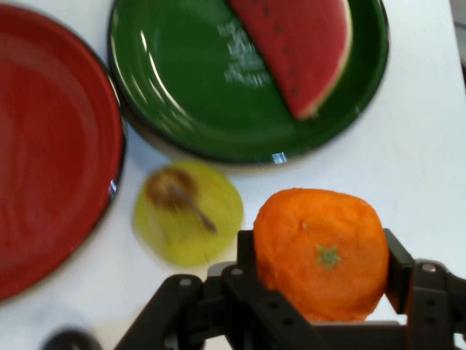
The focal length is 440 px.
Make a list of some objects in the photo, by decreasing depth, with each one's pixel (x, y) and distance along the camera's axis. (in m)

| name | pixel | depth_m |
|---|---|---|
| green plate | [188, 71] | 0.371 |
| red plate | [62, 141] | 0.349 |
| watermelon slice | [305, 45] | 0.348 |
| green pear | [188, 213] | 0.266 |

